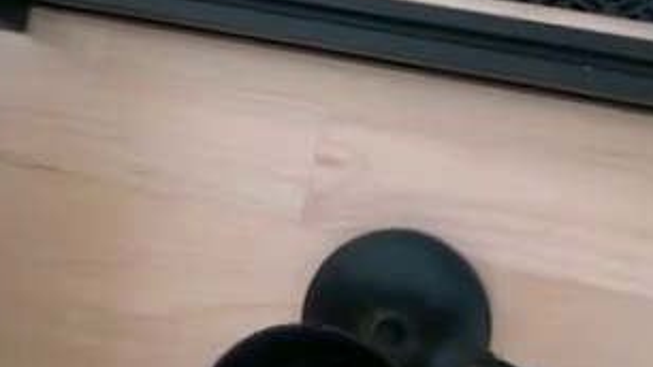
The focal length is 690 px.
For this image, determine the depth of the point at (590,112). (in meters) Return JSON.
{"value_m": 0.250}
distance camera the point at (468,314)
(in meters) Return JSON.
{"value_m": 0.240}
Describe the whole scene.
A pale wooden surface with visible grain fills most of the view. A long dark rail runs along the top, with a bit of black patterned material beyond it at the right. At the bottom are a smooth, round black object and another dark rounded shape partly in front of it.
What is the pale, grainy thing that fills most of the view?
A wooden surface
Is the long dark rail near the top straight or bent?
The rail is straight.
Camera distance of the black frame rail @ (496,22)? (in meters) Return JSON.
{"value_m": 0.247}
Is the point at (101,141) further back in the scene than the point at (310,350)? Return JSON.
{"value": true}
